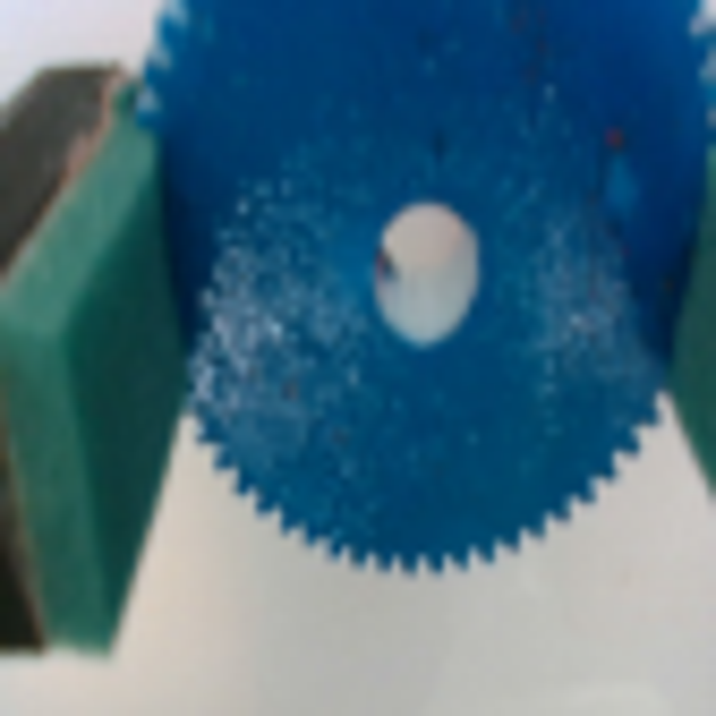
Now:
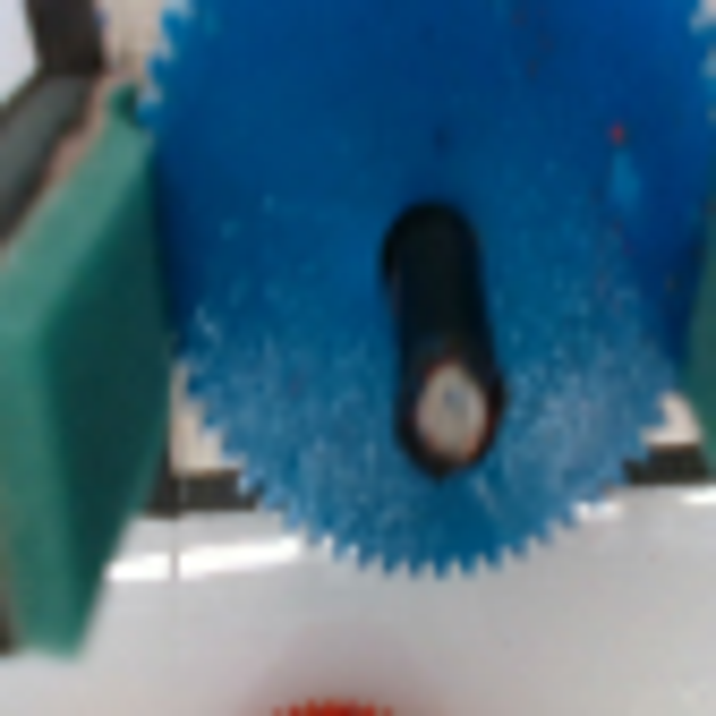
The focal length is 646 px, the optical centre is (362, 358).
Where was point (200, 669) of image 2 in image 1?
out of view
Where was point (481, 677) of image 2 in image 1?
out of view
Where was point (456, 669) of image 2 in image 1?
out of view
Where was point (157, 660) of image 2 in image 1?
out of view
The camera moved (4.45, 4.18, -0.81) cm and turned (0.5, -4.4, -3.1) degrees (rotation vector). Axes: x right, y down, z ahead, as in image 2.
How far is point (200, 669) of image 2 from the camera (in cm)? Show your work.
In image 1: out of view, so can't triangulate
Depth ≈ 32.7 cm
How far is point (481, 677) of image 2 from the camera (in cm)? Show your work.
In image 1: out of view, so can't triangulate
Depth ≈ 32.8 cm
